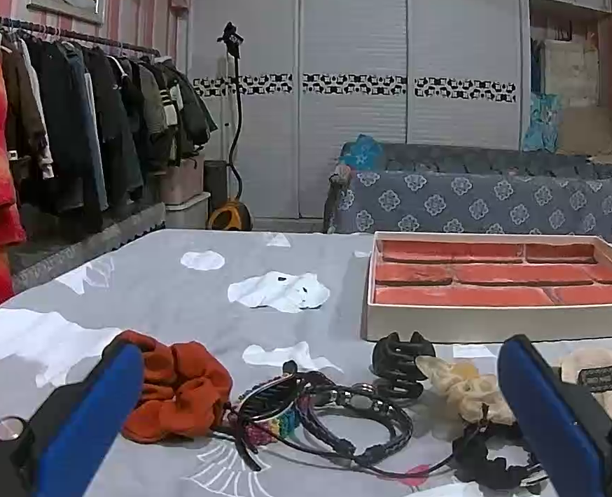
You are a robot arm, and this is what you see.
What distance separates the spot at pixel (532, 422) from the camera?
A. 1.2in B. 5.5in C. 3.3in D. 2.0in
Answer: C
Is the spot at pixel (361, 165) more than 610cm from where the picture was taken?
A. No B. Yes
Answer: A
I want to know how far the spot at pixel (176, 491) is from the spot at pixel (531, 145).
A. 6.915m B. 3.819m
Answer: B
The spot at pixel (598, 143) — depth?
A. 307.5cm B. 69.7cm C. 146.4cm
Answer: A
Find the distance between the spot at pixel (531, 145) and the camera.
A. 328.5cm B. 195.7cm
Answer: A
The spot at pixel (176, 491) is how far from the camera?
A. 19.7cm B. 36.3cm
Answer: A
